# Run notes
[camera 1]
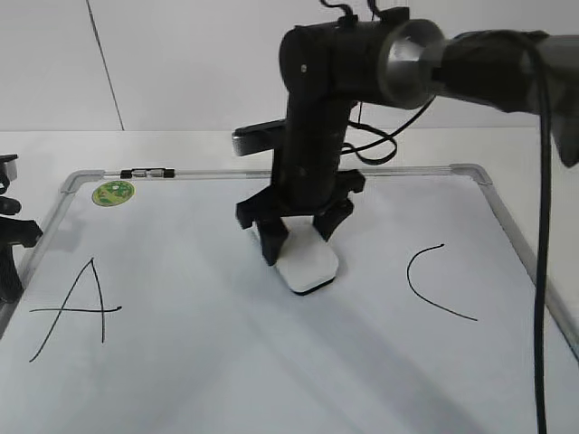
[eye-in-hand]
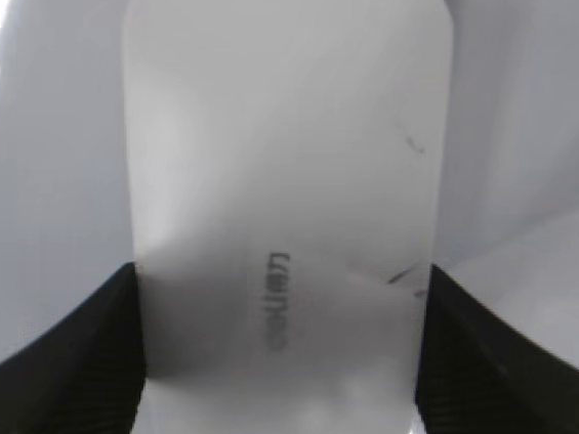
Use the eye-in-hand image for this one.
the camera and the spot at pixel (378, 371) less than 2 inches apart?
no
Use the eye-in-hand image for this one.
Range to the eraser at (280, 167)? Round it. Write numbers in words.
four inches
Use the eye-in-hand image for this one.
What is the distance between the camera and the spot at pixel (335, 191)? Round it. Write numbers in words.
four inches
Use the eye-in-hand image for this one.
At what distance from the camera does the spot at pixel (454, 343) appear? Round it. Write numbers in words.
four inches
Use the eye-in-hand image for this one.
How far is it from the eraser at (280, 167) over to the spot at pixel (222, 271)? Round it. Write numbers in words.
one inch
